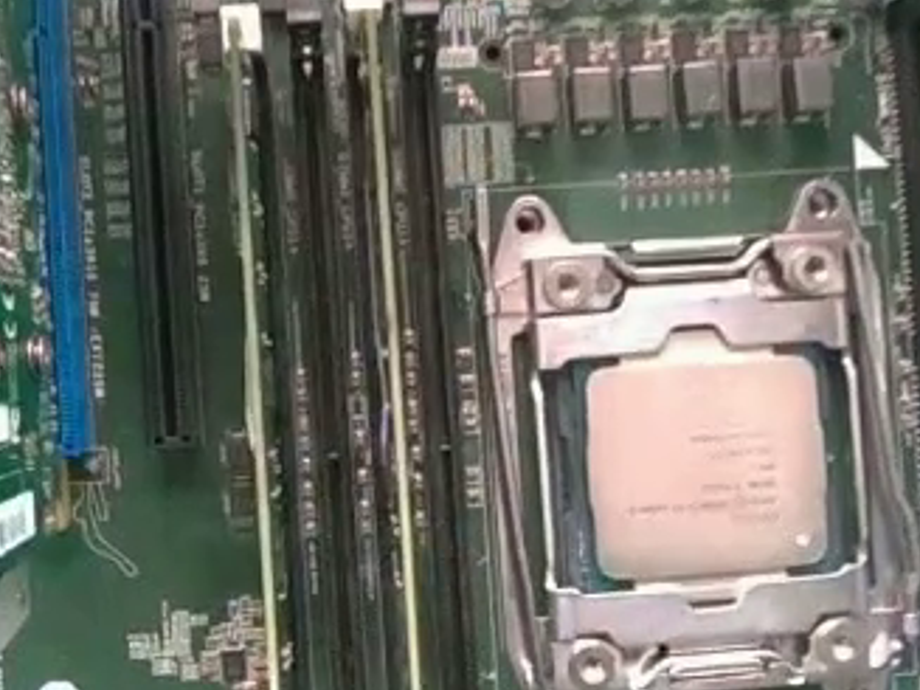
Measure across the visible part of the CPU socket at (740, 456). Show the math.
True span: about 7.6 cm
Edge pixels: (491, 478), (898, 443)
Apparent span = sqrt((898 - 491)^2 + (478 - 443)^2) = 409 px
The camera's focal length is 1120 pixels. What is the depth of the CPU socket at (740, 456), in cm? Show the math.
Depth = focal length * true span / apparent span = 1120 * 7.6 / 409 = 20.8 cm
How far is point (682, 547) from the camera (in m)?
0.203
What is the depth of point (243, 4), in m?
0.208
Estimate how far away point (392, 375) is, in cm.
20.5
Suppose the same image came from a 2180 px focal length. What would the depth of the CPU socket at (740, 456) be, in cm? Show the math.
Depth = focal length * true span / apparent span = 2180 * 7.6 / 409 = 40.5 cm
